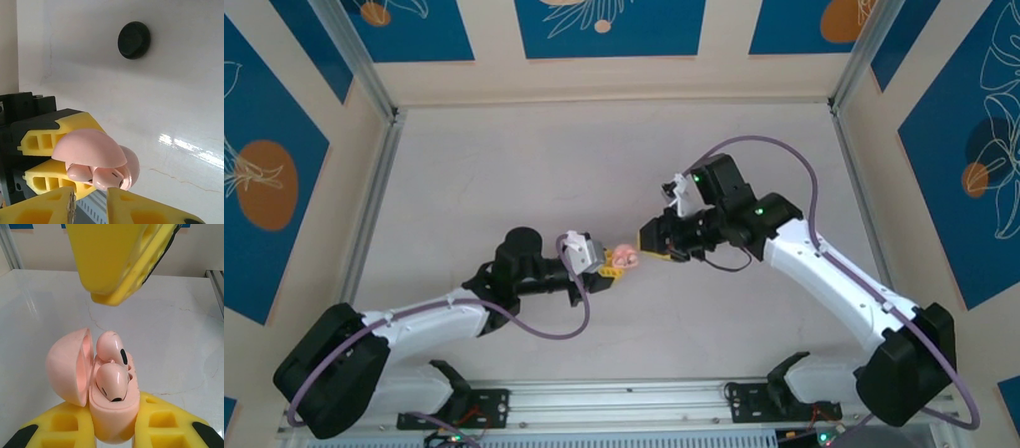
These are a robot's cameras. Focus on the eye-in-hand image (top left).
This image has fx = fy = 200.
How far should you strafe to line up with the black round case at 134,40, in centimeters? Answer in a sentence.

Seen from the wrist camera, the black round case at 134,40 is offset from the fingertips by 5.8 cm to the right.

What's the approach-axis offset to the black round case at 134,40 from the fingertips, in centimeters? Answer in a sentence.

Moving straight along its axis, the tool tip reaches the level of the black round case at 134,40 after 22.3 cm.

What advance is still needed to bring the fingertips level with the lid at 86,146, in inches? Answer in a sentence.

The axial distance from the jaws to the lid at 86,146 is 0.8 in.

